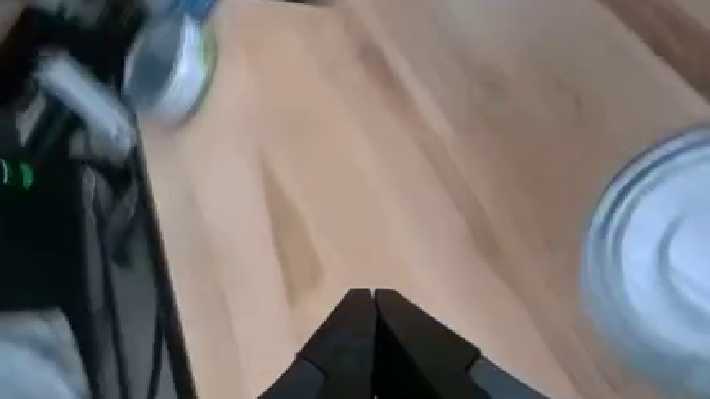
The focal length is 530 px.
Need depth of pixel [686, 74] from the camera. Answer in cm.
It's about 19.8 cm away.
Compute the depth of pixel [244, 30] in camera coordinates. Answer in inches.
Approximately 15.5 in.
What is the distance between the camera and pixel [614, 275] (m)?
Somewhere near 0.189 m.
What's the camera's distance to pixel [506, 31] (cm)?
That's 25.0 cm.
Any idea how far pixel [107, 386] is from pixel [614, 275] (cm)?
That's roughly 211.7 cm.
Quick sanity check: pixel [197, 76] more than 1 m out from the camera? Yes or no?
no
